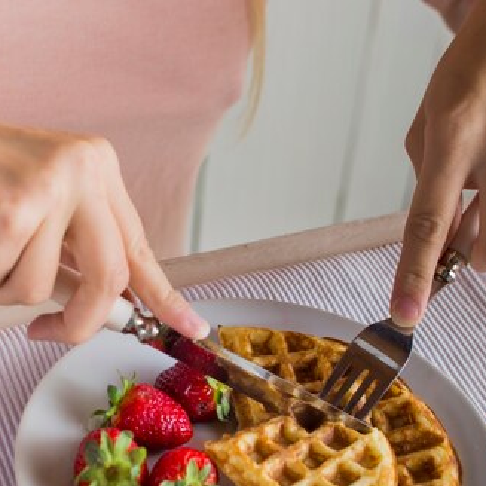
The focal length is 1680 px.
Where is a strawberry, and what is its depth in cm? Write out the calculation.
Location: (147, 415)
Opposite edges: (107, 393), (190, 436)
Span in the image = sqrt((190 - 107)**2 + (436 - 393)**2) = 93 px
Physical span ~ 3.9 cm
Depth = focal length * physical span / span in the image = 1680 * 3.9 / 93 = 70.5 cm
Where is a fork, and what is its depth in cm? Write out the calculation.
Location: (391, 338)
Opposite edges: (339, 407), (476, 202)
Span in the image = sqrt((476 - 339)**2 + (407 - 202)**2) = 247 px
Physical span ~ 10.7 cm
Depth = focal length * physical span / span in the image = 1680 * 10.7 / 247 = 72.8 cm
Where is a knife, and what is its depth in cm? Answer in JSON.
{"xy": [201, 352], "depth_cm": 71.6}
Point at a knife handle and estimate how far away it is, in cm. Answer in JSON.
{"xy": [60, 286], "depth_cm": 67.2}
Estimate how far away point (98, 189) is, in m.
0.640
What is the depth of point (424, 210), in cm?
71.2
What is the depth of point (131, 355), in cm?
74.9
